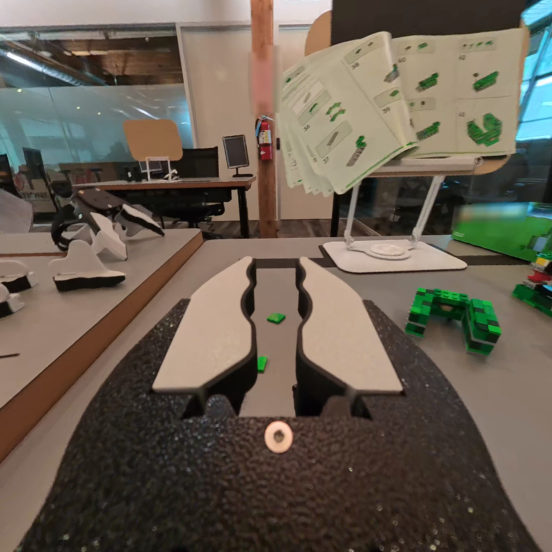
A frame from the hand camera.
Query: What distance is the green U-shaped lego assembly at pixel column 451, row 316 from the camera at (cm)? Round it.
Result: I'd estimate 26 cm.
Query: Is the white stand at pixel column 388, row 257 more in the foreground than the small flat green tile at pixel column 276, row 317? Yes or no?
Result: no
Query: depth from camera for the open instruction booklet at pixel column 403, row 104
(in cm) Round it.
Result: I'd say 31 cm.
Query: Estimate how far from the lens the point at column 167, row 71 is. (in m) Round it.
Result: Somewhere near 3.15 m.
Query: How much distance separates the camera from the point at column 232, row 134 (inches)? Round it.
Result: 132 in.
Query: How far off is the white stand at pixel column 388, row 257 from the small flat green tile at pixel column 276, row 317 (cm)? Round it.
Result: They're about 27 cm apart.
